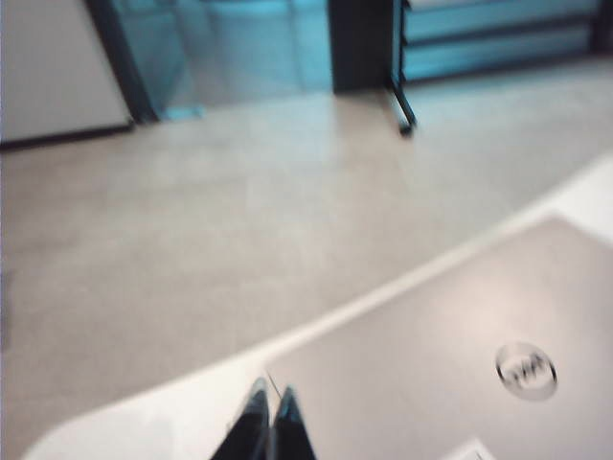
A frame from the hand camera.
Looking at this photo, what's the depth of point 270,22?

3.300 m

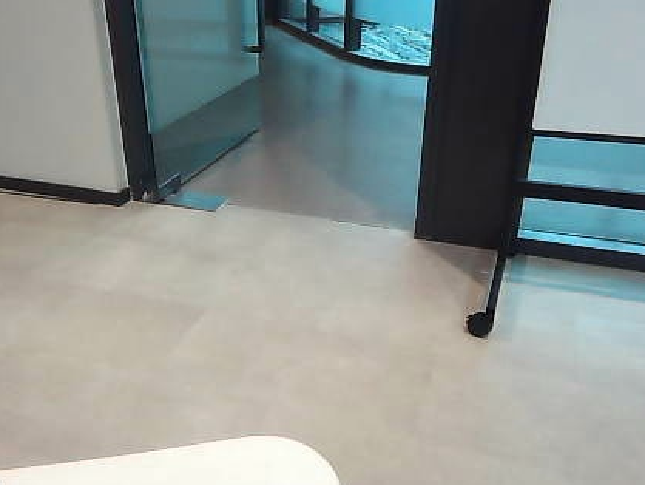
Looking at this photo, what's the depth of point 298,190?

2.704 m

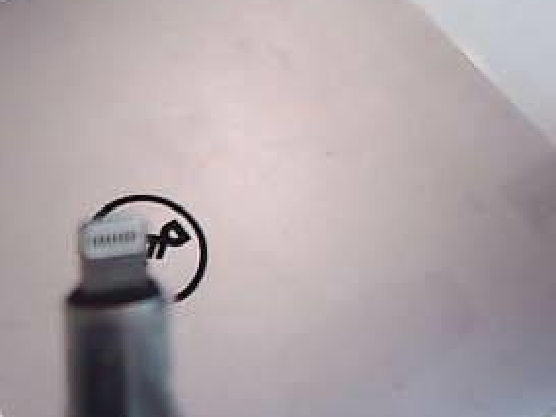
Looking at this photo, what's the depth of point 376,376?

0.298 m

